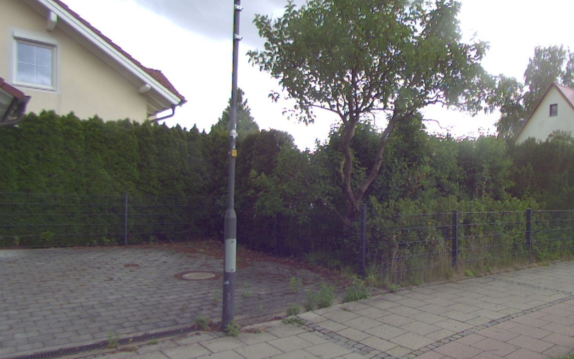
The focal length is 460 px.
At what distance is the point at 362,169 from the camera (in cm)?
964

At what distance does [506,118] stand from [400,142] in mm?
43931

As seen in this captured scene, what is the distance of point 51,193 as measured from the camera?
9.79 m

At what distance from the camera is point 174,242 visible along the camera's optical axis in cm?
1093

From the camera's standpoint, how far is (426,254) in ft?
23.1

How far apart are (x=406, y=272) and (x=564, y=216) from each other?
6.37 metres

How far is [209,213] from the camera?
11.7m

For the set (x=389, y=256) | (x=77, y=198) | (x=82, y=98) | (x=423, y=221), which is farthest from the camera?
(x=82, y=98)

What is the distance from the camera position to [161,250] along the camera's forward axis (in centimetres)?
951

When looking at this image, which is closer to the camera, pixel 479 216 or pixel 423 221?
pixel 423 221

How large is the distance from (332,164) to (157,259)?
146 inches

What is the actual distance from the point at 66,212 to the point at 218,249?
3.12 meters

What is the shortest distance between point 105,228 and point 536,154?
10.7 metres

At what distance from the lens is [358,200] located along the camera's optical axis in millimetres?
8090

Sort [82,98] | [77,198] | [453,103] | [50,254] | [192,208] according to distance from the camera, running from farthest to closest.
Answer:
1. [82,98]
2. [192,208]
3. [77,198]
4. [50,254]
5. [453,103]

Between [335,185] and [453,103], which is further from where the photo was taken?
[335,185]

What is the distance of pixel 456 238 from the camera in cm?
800

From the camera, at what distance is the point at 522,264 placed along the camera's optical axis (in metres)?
8.30

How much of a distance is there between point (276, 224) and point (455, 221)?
352 centimetres

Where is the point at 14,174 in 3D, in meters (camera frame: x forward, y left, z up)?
(9.46, 5.20, 0.07)

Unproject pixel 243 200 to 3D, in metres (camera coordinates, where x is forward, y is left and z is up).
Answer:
(10.50, 0.95, -0.46)

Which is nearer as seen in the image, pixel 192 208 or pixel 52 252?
pixel 52 252

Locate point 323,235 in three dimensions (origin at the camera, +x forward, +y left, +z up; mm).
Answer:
(9824, -806, -1164)
